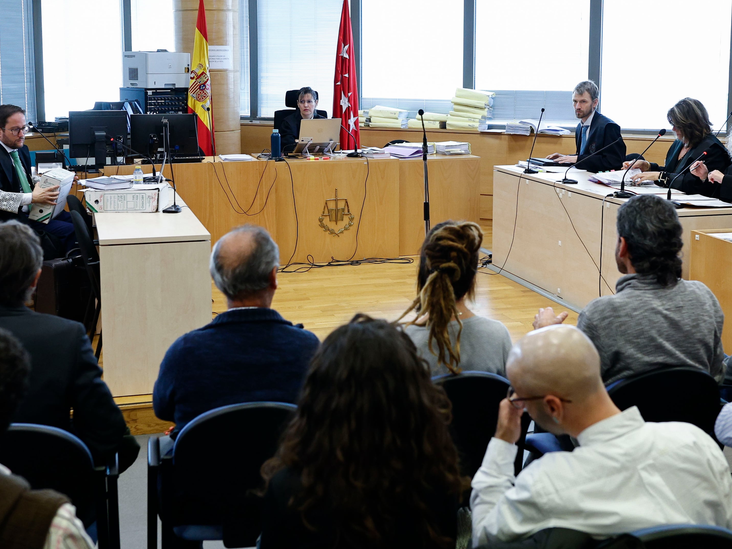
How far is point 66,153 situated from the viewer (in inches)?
272

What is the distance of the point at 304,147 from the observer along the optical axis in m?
7.31

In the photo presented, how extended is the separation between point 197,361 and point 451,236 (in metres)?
0.76

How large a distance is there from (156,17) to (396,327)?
812cm

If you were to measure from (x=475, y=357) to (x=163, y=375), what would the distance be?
32.8 inches

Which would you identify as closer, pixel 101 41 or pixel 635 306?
pixel 635 306

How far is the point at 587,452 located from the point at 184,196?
548cm

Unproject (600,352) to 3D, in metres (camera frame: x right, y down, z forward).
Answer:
(0.66, 0.22, 2.71)

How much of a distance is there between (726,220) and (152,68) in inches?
186

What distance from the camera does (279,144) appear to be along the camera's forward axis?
23.0 feet

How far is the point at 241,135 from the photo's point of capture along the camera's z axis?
9.33 meters

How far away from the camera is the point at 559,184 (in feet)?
19.7

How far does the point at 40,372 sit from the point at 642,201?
1736 millimetres

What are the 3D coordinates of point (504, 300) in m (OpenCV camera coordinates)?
(0.89, 0.17, 6.17)

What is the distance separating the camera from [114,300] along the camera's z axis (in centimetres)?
415

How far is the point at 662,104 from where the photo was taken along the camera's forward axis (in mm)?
8142

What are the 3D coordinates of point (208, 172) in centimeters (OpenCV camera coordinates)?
(-112, -73, 688)

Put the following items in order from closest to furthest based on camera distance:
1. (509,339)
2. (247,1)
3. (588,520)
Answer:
(588,520)
(509,339)
(247,1)

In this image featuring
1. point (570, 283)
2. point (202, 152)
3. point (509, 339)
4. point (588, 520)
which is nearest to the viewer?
point (588, 520)

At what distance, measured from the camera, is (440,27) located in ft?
28.7

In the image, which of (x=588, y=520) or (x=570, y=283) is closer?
(x=588, y=520)

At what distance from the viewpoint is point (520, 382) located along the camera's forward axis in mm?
1830

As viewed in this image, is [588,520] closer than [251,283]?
Yes
